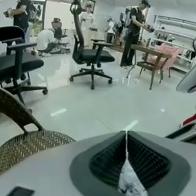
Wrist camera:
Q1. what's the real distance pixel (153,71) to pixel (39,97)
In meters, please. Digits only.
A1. 1.70

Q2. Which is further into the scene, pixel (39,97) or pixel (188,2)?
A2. pixel (188,2)

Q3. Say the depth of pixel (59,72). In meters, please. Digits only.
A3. 1.80

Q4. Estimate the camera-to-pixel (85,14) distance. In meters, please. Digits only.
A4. 2.66

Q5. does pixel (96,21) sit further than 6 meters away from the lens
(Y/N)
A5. N

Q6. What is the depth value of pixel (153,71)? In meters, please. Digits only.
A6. 1.44

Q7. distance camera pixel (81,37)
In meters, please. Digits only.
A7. 1.08

